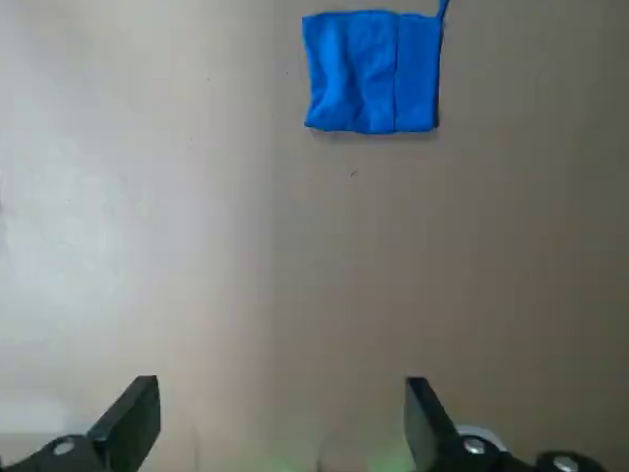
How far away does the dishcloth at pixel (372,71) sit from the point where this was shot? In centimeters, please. 53.1 cm.
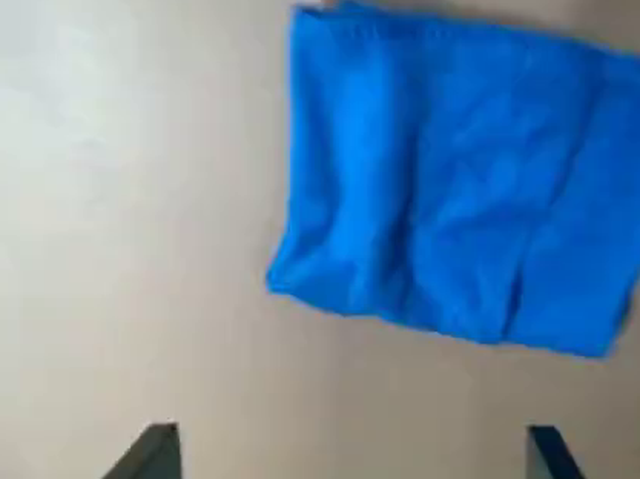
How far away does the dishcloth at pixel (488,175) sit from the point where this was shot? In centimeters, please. 25.0 cm.
